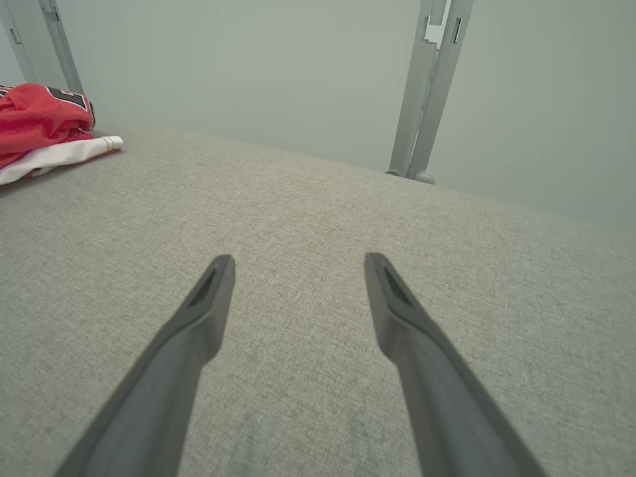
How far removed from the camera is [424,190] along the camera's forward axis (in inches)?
13.17

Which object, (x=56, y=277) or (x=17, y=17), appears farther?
(x=17, y=17)

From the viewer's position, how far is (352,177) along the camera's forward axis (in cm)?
34.3

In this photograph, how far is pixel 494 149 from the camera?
1.894ft

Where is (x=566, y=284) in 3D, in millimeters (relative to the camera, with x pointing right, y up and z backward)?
(169, -31, -234)

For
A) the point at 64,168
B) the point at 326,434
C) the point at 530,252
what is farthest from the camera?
the point at 64,168

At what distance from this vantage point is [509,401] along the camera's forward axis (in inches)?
6.49

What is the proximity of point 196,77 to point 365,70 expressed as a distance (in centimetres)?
37.3

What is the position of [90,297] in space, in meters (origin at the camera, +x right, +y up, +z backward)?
(-0.143, -0.037, -0.191)

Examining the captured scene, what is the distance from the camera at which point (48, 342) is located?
0.166 m

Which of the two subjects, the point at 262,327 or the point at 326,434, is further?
the point at 262,327

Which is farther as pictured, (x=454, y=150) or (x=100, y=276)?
(x=454, y=150)

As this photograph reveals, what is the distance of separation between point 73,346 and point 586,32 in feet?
2.170

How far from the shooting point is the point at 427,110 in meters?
0.582

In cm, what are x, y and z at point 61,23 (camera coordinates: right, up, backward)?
(-63.4, 53.7, -72.6)

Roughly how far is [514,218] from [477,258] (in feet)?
0.273

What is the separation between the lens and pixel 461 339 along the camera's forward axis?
18.9 cm

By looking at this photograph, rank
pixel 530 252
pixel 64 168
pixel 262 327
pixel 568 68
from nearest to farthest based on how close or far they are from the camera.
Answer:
pixel 262 327 < pixel 530 252 < pixel 64 168 < pixel 568 68

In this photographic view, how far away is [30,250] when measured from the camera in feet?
0.720

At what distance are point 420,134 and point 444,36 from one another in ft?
0.513

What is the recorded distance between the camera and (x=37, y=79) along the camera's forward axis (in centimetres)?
74.6

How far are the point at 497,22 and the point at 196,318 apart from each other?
595 mm

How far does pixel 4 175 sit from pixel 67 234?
0.373ft
